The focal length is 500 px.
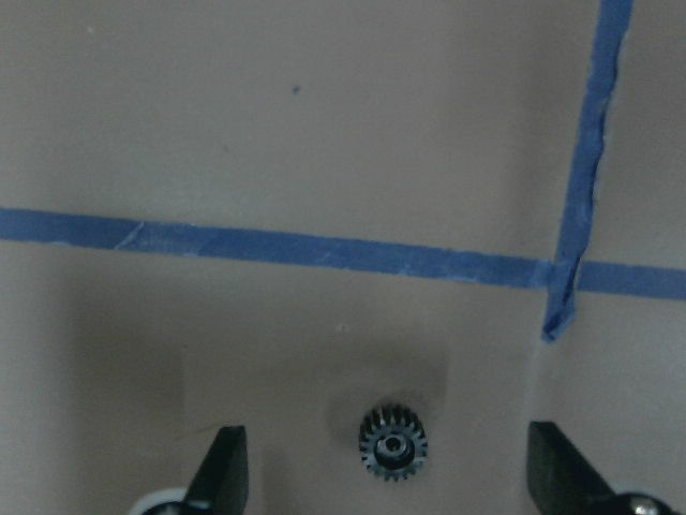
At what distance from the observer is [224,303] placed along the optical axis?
16.0 cm

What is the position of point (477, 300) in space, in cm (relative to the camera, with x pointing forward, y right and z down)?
(16.1, 4.2, 1.3)

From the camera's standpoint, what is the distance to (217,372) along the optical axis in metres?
0.163

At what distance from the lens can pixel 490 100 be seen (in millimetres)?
151

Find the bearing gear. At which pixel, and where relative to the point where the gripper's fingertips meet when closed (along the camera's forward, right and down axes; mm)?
(393, 442), offset (1, 3, 2)

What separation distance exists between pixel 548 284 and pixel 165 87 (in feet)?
0.439

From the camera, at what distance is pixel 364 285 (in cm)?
15.9

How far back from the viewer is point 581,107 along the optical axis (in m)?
0.152

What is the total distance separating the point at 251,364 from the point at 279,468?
38 mm

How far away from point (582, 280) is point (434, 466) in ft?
0.259

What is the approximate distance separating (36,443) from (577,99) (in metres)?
0.207

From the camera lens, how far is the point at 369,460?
0.160 metres

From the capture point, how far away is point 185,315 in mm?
160

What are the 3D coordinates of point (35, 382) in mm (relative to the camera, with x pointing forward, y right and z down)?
(163, -102, 40)

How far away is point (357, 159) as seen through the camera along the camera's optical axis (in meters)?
0.153
